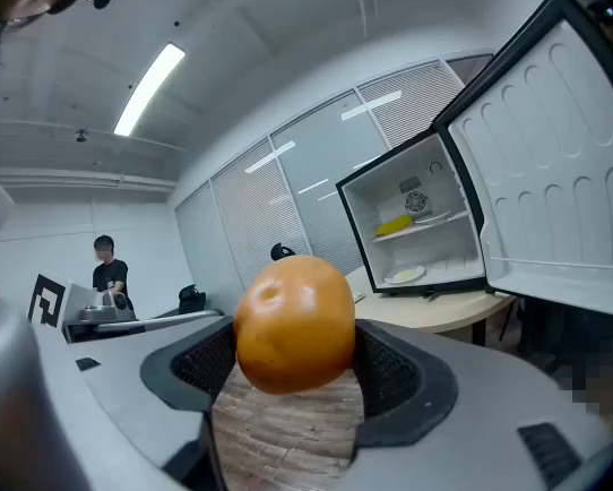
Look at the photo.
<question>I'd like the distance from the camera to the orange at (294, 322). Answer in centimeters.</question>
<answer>~7.1 centimeters</answer>
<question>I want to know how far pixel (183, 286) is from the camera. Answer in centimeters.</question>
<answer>~248.1 centimeters</answer>
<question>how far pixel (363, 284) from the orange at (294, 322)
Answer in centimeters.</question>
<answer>~84.4 centimeters</answer>
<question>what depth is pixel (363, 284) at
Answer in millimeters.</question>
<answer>~844 millimeters</answer>
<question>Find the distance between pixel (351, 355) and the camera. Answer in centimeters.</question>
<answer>~8.2 centimeters</answer>
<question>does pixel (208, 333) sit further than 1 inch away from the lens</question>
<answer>Yes</answer>
